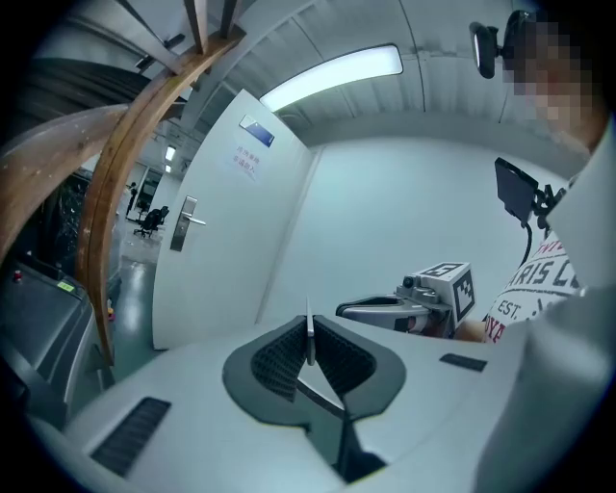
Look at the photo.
How far back is point x=264, y=258 relative to the small notice at pixel x=247, y=163, as seen by the camera? -> 31.3 centimetres
Could you work out the distance between the metal handle at pixel x=184, y=223 and the small notice at pixel x=247, y=163? -> 60.1 centimetres
Estimate the camera's range to the metal handle at pixel x=184, y=223. -> 72.4 centimetres
what depth is point x=330, y=133 at -> 128.4 centimetres
Straight-line distance, point x=264, y=258 to the plain pale wall at pixel x=404, y=221? -> 111.6 centimetres
What is the direct line distance between the white door at pixel x=226, y=250 and point x=424, y=208? -> 137.8 centimetres
Find the distance between the plain pale wall at pixel x=404, y=221 and the camera. -> 82.2 centimetres
